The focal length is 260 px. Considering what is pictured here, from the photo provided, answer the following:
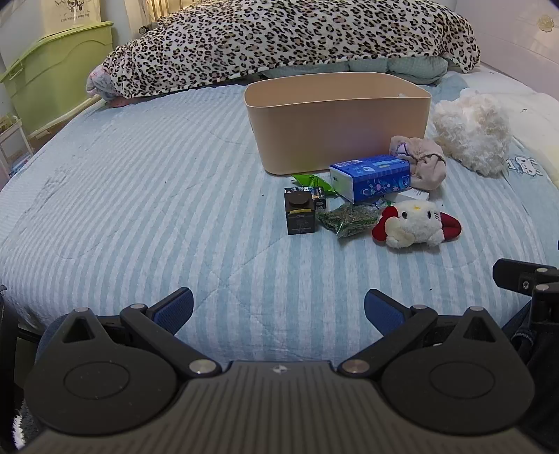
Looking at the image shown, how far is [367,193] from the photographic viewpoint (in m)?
0.311

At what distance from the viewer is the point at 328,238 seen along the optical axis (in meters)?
0.302

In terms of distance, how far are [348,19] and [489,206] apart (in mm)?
706

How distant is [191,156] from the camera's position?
46.5 cm

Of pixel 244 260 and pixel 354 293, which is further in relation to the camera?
pixel 244 260

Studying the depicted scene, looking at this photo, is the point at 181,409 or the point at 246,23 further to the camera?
the point at 246,23

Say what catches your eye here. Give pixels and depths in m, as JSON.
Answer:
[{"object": "beige bin", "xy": [337, 122], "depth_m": 0.331}, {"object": "crumpled beige cloth", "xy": [424, 164], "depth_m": 0.307}, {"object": "dark square box", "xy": [300, 213], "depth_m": 0.288}, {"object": "blue tissue pack", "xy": [372, 176], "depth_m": 0.306}, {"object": "leopard-print blanket", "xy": [290, 42], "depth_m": 0.684}, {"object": "green herb bag", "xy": [349, 218], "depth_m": 0.284}]

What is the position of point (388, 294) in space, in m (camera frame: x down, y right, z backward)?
(0.070, 0.112, -0.247)

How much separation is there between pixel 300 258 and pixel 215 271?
0.315 feet

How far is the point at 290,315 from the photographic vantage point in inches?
9.52

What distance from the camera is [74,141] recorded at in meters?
0.657

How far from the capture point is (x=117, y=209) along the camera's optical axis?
1.232 feet

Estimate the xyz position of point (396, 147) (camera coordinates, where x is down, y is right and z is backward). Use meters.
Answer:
(-0.114, 0.165, -0.333)

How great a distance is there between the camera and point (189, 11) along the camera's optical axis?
2.367 feet

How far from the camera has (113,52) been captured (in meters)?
0.758

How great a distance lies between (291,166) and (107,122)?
2.508ft

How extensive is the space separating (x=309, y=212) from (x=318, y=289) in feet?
0.278

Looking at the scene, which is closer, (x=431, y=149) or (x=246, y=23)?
(x=431, y=149)
